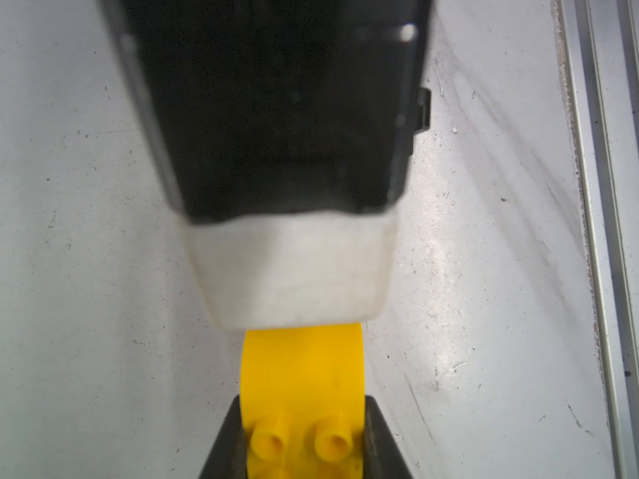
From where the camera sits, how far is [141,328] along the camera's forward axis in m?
0.177

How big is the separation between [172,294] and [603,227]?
0.279 metres

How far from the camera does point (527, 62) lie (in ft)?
0.663

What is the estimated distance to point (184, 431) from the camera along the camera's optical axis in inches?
6.89

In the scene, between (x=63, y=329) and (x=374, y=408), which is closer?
(x=374, y=408)

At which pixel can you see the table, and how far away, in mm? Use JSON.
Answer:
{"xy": [470, 296], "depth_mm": 191}

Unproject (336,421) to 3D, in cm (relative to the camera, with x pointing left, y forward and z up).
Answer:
(-0.4, 7.3, -4.2)

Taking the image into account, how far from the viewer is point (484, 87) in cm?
20.0

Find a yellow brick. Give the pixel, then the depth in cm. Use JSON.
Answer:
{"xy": [302, 378], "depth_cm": 7.5}

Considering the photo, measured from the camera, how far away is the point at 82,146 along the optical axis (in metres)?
0.181

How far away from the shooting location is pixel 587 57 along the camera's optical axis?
0.206 metres

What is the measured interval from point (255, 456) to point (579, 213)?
23.3 cm

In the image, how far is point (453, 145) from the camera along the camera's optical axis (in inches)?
7.72

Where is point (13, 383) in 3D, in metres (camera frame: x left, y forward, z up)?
(0.181, 0.171, -0.080)

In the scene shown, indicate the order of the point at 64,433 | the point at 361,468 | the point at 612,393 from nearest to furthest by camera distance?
the point at 361,468 < the point at 64,433 < the point at 612,393

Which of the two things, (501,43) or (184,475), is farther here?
(501,43)

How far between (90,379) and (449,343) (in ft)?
0.717

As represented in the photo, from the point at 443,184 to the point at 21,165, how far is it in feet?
0.862

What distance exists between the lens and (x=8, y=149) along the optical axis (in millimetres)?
179
